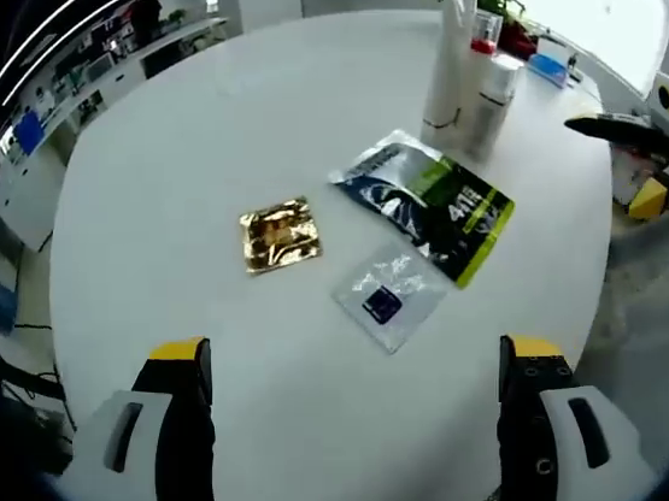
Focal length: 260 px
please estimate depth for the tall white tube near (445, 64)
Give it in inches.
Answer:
7.1in
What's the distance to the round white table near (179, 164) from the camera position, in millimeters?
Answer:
270mm
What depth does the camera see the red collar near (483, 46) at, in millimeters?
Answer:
182mm
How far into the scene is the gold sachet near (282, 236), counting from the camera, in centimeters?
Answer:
20.9cm
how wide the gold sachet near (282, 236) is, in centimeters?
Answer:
6.5cm
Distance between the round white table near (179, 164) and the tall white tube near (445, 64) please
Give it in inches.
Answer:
12.8in
